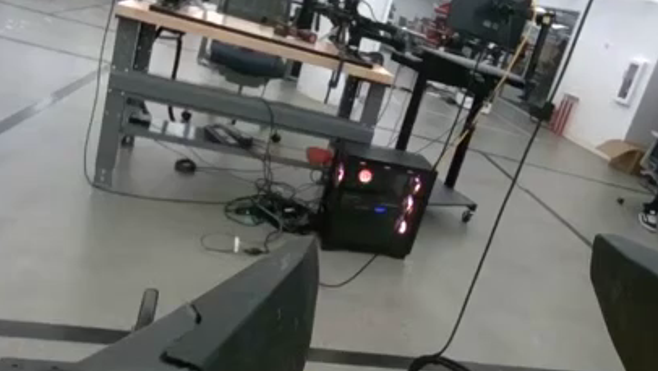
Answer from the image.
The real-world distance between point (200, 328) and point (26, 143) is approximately 3.16 m.
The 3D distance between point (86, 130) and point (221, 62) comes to 0.85 m.
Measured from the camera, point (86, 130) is 3.20 m away.
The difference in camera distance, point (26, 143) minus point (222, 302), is 2.77 m.
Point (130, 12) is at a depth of 2.20 m.
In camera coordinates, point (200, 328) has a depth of 0.07 m.
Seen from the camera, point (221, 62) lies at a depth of 3.14 m.
